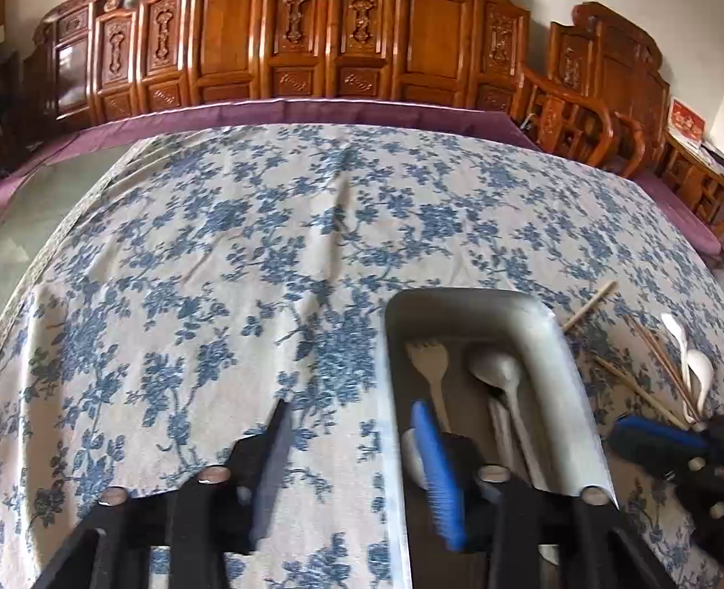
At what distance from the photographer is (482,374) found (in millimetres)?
236

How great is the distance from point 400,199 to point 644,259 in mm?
373

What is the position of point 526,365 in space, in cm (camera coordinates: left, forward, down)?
(-12.5, 23.9, 5.1)

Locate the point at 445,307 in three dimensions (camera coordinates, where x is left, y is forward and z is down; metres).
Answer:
(-0.056, 0.230, 0.008)

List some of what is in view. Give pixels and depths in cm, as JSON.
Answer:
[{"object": "pale fork", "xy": [428, 367], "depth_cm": 22.1}, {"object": "floral tablecloth", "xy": [218, 251], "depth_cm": 31.0}, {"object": "metal tray", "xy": [475, 308], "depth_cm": 23.2}]

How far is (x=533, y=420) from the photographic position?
21.3 centimetres

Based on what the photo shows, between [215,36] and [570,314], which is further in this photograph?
[215,36]

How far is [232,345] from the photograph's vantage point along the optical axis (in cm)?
24.2

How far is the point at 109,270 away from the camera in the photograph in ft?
0.937

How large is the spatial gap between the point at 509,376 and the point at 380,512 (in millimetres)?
133

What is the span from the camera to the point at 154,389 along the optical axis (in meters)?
0.210

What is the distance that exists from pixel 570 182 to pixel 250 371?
0.578 metres

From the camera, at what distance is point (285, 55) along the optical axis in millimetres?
959

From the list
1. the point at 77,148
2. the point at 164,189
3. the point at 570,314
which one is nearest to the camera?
the point at 570,314

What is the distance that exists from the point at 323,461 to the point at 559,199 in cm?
48.3

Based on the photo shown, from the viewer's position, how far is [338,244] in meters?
0.328

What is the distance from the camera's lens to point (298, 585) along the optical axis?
138 mm

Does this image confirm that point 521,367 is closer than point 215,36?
Yes
